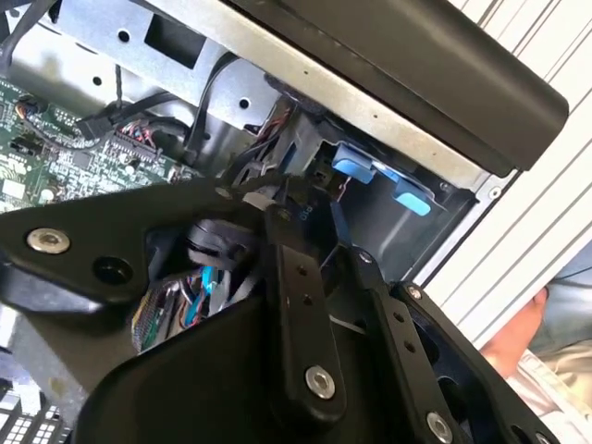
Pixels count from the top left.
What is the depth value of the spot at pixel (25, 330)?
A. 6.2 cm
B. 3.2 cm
A. 6.2 cm

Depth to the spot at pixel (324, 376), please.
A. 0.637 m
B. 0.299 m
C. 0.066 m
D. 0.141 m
C. 0.066 m

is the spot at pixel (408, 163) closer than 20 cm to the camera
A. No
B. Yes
B. Yes

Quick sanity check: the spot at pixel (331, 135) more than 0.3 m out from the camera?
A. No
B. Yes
A. No

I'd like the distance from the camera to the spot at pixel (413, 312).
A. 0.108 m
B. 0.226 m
A. 0.108 m

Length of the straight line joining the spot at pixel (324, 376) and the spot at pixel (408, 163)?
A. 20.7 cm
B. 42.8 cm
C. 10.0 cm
C. 10.0 cm

